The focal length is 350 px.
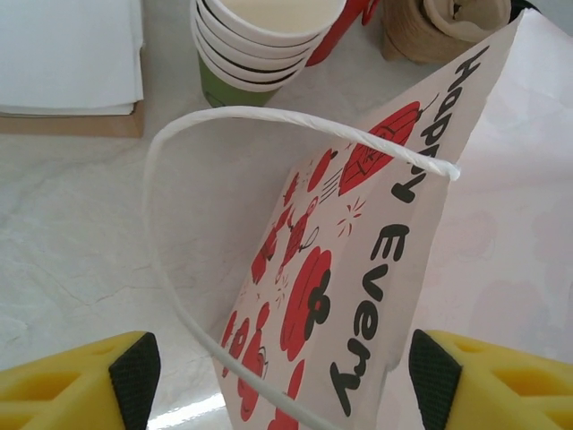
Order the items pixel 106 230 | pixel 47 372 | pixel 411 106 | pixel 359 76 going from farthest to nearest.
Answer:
1. pixel 359 76
2. pixel 106 230
3. pixel 411 106
4. pixel 47 372

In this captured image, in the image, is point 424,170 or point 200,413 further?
point 200,413

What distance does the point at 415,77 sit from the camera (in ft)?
1.39

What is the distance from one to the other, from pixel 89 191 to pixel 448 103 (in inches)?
11.91

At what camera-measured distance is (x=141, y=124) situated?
0.32 meters

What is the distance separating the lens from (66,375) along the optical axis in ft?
0.23

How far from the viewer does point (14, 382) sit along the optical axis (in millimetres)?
65

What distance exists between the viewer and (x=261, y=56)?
0.22 meters

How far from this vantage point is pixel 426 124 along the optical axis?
0.14 m

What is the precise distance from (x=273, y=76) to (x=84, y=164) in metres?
0.19

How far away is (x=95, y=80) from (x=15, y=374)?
259 millimetres

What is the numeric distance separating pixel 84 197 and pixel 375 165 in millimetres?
273

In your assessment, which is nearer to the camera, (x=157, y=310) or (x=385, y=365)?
(x=385, y=365)

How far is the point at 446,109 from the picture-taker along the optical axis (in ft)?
0.42

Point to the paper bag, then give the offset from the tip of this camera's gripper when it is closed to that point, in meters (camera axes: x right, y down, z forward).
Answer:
(376, 270), offset (0.030, -0.017, 0.023)

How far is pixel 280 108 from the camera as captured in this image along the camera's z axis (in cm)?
37.4

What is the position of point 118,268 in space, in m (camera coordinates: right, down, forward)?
(-0.148, 0.047, 0.319)

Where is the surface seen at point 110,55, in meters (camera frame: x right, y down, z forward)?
(-0.134, -0.126, 0.273)
